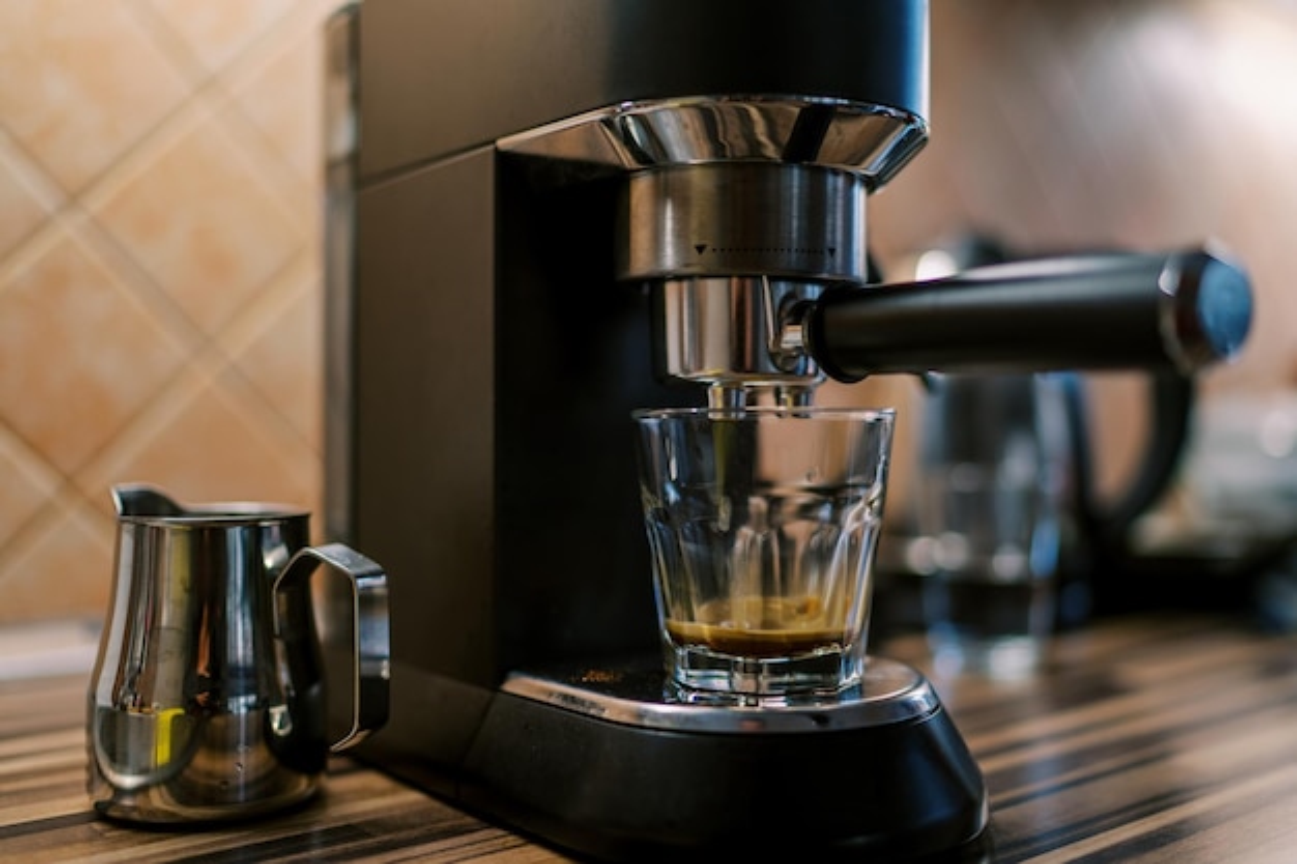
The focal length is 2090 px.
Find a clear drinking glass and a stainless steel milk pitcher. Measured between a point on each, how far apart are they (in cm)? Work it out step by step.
Clear drinking glass: at (763, 543), depth ≈ 63.4 cm
Stainless steel milk pitcher: at (220, 664), depth ≈ 64.2 cm
Gap in the image plane ≈ 17.0 cm
Depth gap = 64.2 − 63.4 = 0.8 cm
Straight-line distance = √(gap in the image plane² + depth gap²) = √(17.0² + 0.8²) = 17.0 cm
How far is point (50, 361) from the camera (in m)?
0.855
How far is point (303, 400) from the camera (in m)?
0.937
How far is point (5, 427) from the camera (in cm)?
84.6
